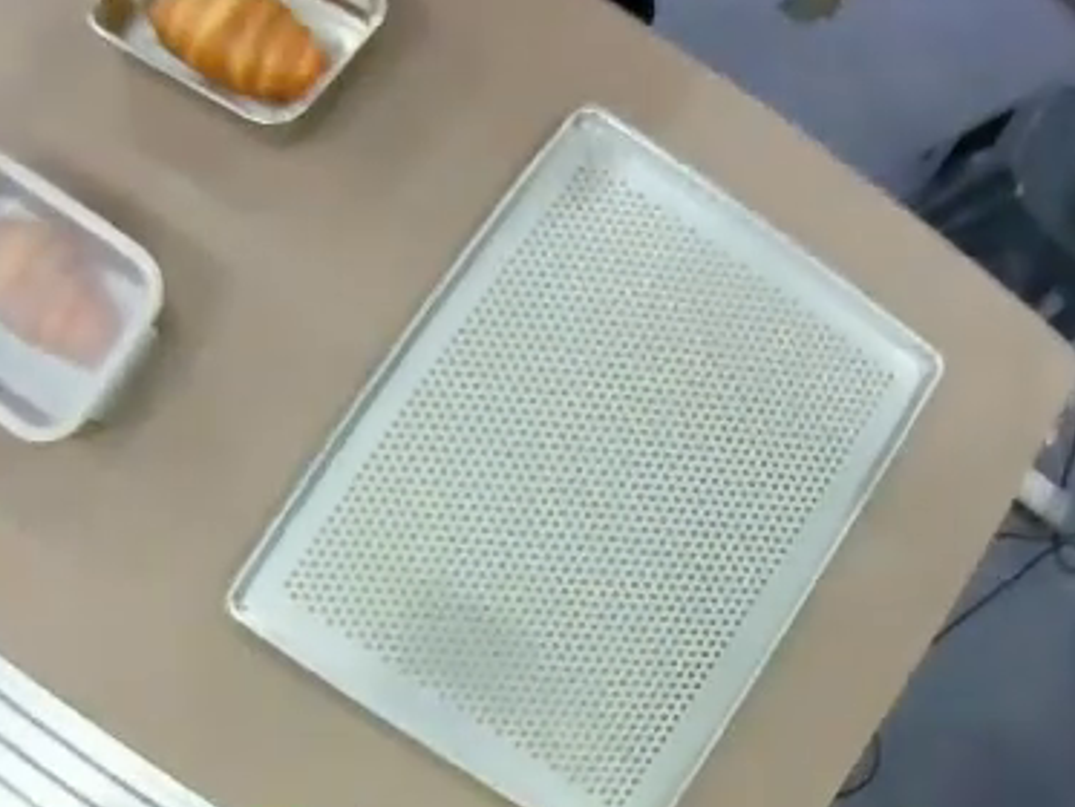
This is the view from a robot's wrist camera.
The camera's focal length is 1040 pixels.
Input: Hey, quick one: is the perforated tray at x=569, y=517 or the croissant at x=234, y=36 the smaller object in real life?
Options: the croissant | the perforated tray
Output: the croissant
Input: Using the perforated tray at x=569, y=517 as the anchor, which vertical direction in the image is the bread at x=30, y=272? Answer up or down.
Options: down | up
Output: up
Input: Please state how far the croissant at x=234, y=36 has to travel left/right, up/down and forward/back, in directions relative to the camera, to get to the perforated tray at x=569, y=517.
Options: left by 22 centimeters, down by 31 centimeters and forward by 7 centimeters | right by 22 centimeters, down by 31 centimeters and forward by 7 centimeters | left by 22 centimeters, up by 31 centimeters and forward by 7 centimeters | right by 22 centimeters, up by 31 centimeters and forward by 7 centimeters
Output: right by 22 centimeters, down by 31 centimeters and forward by 7 centimeters
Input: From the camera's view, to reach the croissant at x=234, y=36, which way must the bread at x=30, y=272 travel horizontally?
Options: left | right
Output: right
